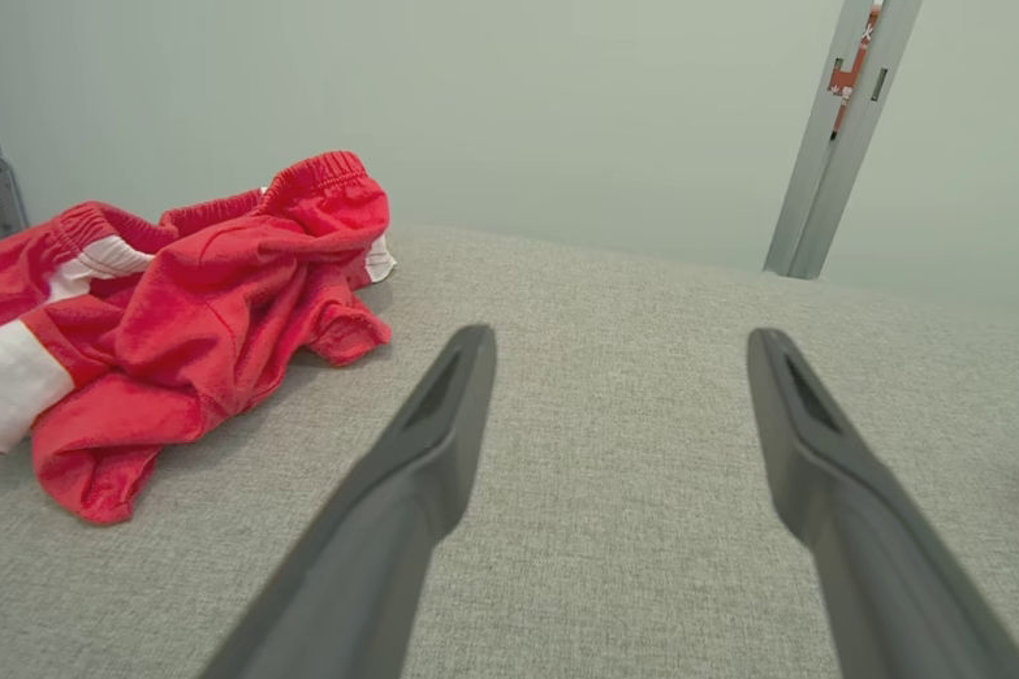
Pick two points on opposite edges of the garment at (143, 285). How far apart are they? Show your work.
Physical span ~ 10.1 cm
Endpoints: (97, 204), (220, 421)
Span in the image = sqrt((220 - 97)**2 + (421 - 204)**2) = 249 px
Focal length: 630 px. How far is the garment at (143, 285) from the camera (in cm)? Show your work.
Depth = focal length * physical span / span in the image = 630 * 10.1 / 249 = 25.6 cm
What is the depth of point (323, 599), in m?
0.063
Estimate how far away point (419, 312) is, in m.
0.360
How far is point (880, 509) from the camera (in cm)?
7.1
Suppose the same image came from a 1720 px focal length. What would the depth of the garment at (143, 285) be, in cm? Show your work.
Depth = focal length * physical span / span in the image = 1720 * 10.1 / 249 = 69.8 cm
